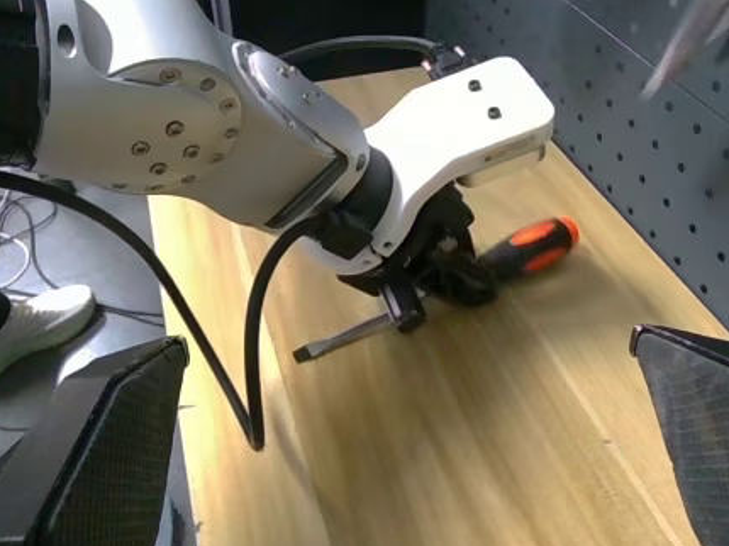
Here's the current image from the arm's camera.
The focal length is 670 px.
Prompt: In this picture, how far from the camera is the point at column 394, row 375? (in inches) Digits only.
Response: 13.2

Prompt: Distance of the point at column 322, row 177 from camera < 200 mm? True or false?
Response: False

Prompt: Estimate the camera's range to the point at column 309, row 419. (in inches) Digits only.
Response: 12.5

